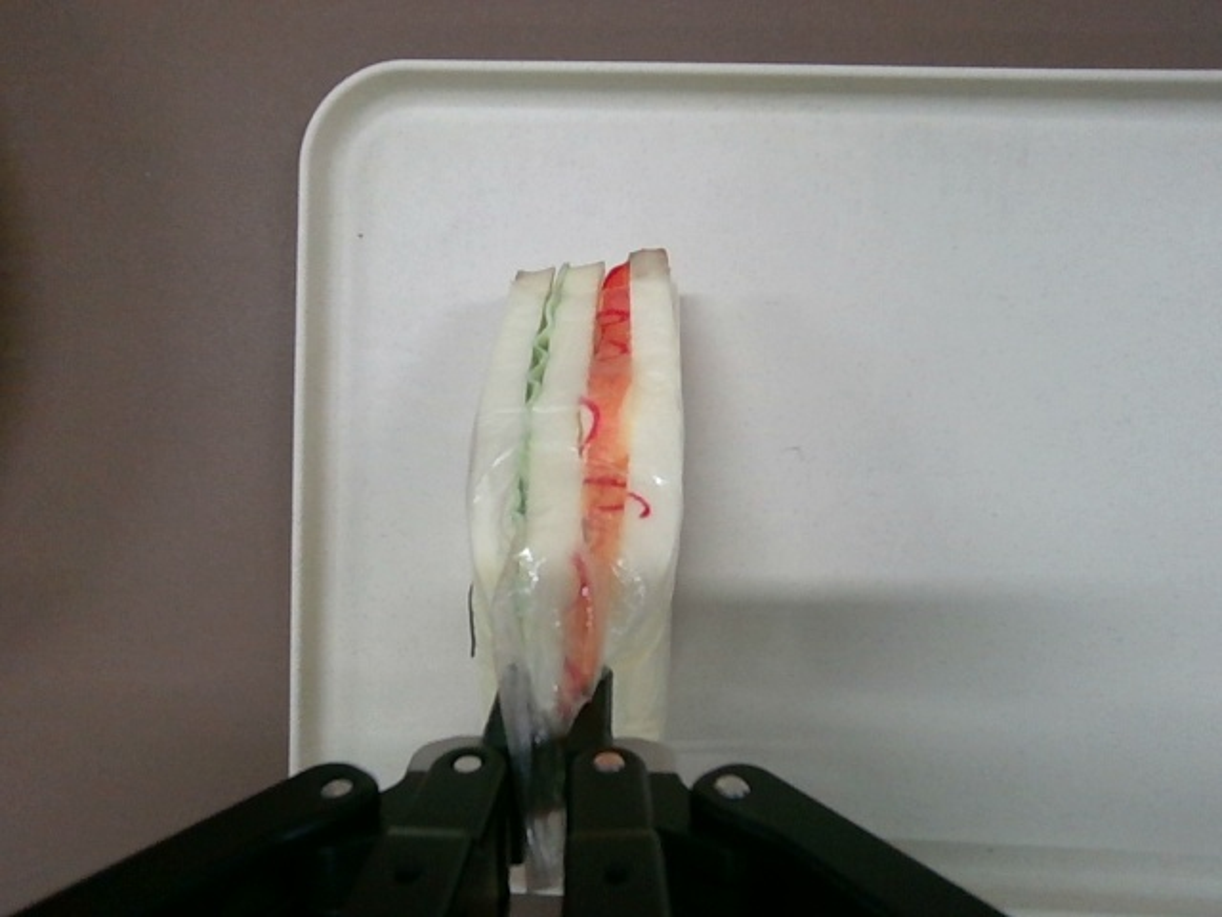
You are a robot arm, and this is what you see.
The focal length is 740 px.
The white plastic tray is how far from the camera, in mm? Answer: 242
